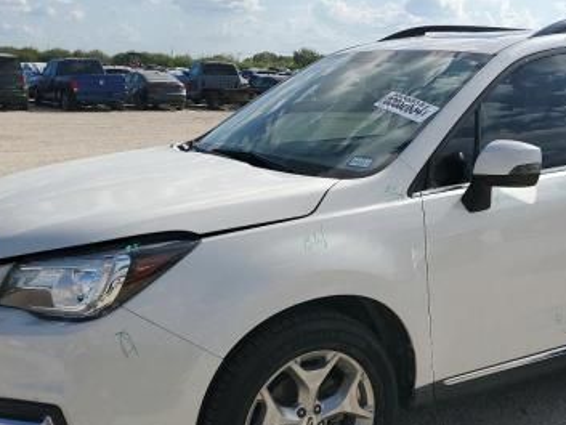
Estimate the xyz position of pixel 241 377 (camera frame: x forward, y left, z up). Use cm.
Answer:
(296, 14, -56)

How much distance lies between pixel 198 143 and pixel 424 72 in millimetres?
1236

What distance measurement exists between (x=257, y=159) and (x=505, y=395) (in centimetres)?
187

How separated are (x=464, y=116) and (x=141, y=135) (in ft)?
58.7

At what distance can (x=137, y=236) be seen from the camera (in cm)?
295

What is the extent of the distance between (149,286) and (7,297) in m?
0.48

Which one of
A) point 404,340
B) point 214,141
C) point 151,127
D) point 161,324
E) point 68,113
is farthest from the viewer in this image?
point 68,113

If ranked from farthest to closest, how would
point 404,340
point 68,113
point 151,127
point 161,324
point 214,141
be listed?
point 68,113, point 151,127, point 214,141, point 404,340, point 161,324

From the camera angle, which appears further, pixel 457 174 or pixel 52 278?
pixel 457 174

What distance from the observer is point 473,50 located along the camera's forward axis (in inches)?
153

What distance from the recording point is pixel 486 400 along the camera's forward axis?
174 inches

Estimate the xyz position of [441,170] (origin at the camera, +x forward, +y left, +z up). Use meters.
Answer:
(3.49, -0.64, 0.17)

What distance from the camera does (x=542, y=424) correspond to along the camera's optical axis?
4.10 meters

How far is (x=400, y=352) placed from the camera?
137 inches

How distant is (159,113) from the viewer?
108 ft

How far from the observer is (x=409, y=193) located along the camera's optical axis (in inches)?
133

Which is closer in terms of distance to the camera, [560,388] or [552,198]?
[552,198]

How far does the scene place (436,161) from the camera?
3.48 metres

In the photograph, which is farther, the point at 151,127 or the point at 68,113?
the point at 68,113

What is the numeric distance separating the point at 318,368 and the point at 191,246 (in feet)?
2.18

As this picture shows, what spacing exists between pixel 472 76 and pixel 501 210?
0.60 metres

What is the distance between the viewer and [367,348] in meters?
3.23

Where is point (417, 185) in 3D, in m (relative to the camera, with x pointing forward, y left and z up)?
(3.41, -0.53, 0.11)
